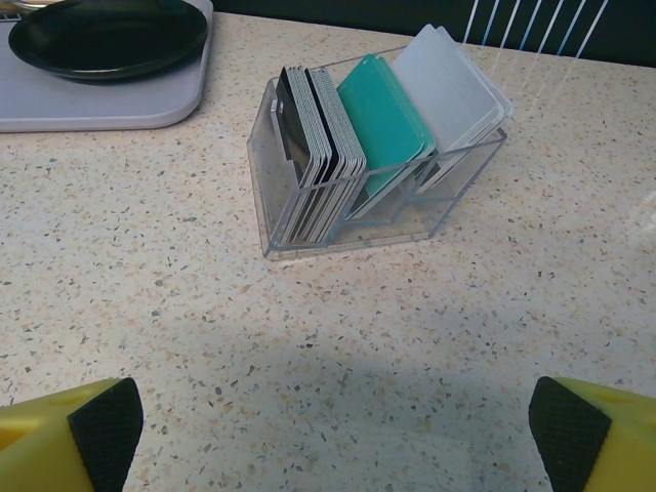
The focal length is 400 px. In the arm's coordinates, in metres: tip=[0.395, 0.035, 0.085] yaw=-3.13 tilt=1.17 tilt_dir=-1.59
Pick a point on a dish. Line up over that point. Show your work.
Dish: pixel (104, 35)
Where the gripper would land: (321, 473)
Gap right in the image ~ -0.192 m
Gap up in the image ~ 0.329 m
Image right, in the arm's axes = (cos(yaw), sin(yaw)) = (cos(-3.13), sin(-3.13)) = (-1.000, -0.012)
Image up, in the arm's axes = (-sin(yaw), cos(yaw)) = (0.012, -1.000)
Move = gap right * image right + gap up * image up = -0.192 * (-1.000, -0.012) + 0.329 * (0.012, -1.000) = (0.196, -0.327) m
Target = tip + move = (0.395, 0.035) + (0.196, -0.327) = (0.591, -0.292) m
Length of the move = sqrt(0.196**2 + (-0.327)**2) = 0.381 m
Lined up to begin with (within 0.02 m)? 0.381 >= 0.02, so no
